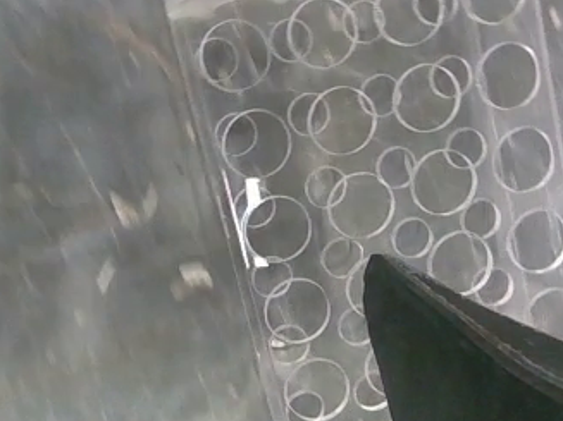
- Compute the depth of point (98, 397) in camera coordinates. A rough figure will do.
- 176 mm
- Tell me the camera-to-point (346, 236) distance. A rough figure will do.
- 184 mm
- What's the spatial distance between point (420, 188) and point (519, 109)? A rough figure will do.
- 34 mm
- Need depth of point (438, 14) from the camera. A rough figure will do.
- 179 mm
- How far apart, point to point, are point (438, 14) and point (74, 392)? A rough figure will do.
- 137 mm
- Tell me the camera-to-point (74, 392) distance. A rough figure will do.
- 174 mm
